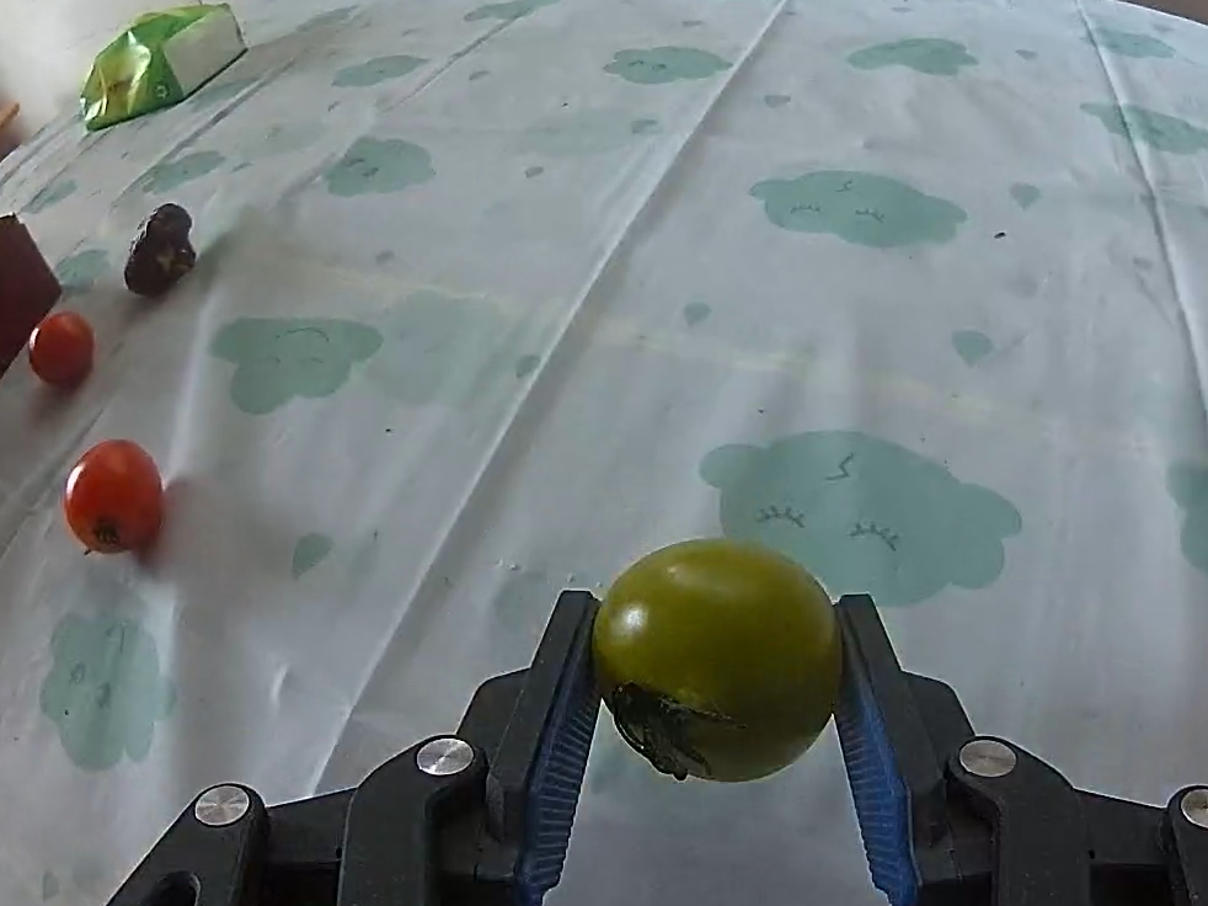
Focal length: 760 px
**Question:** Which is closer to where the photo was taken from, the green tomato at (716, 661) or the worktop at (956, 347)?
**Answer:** The green tomato

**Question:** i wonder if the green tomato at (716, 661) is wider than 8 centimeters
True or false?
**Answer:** False

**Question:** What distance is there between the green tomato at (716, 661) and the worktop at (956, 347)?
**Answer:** ~133 millimeters

